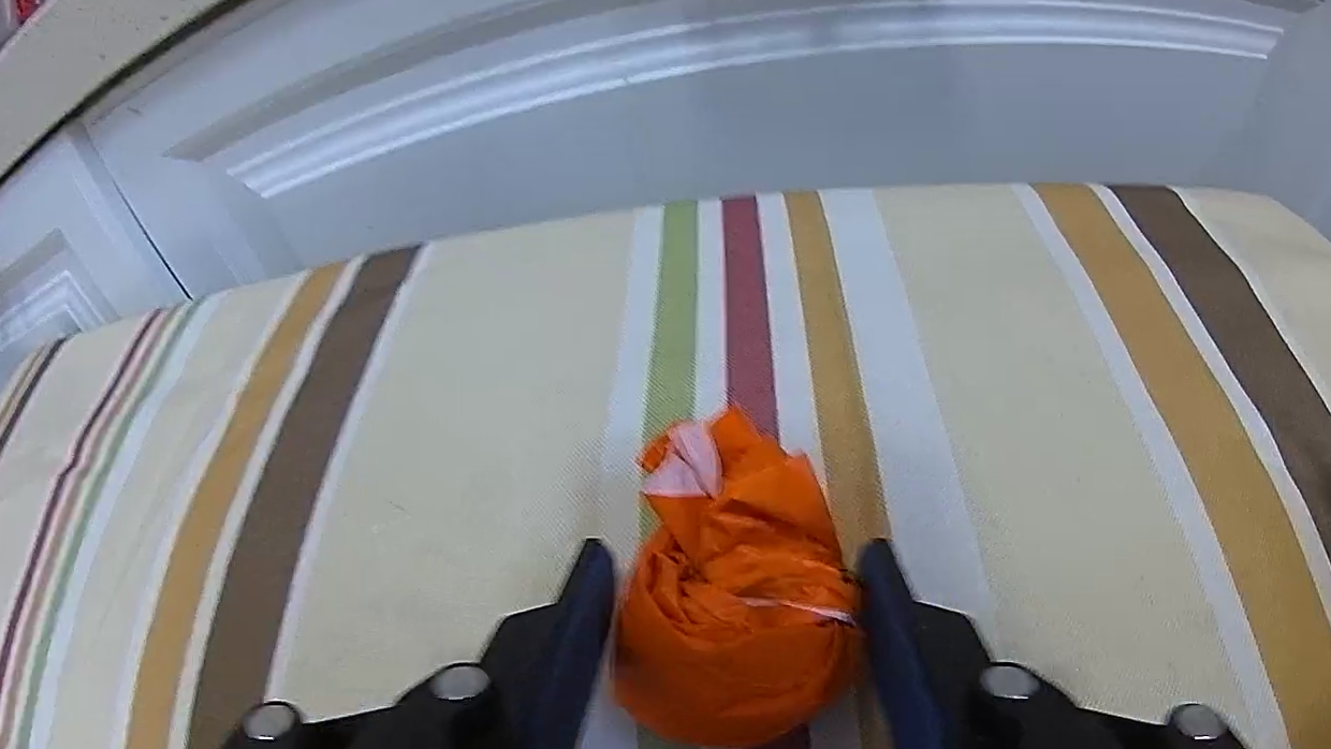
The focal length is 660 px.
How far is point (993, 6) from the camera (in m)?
0.25
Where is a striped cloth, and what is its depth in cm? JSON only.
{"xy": [1109, 414], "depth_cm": 14.4}
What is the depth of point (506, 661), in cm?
8.4
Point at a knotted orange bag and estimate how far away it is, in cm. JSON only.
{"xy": [739, 637], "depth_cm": 9.6}
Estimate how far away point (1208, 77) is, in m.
0.28
